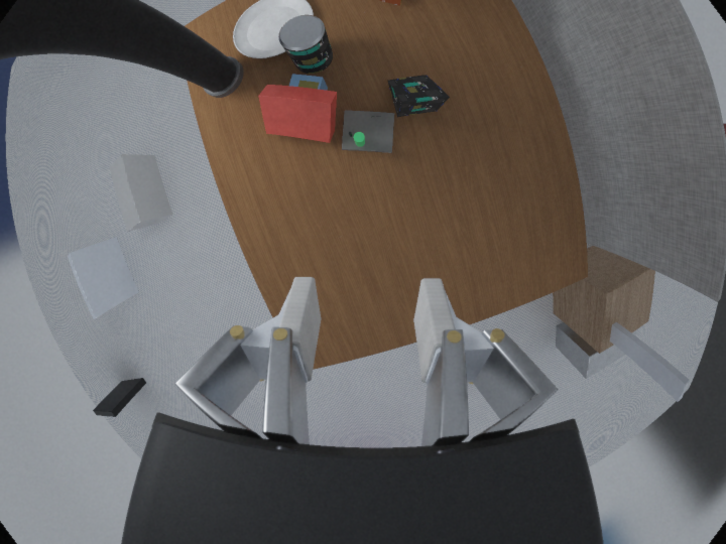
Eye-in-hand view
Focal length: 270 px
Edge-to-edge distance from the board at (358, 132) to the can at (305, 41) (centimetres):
10
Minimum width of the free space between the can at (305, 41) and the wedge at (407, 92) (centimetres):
11
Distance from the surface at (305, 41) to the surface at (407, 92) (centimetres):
18
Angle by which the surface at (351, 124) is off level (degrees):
0
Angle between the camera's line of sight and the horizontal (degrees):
72
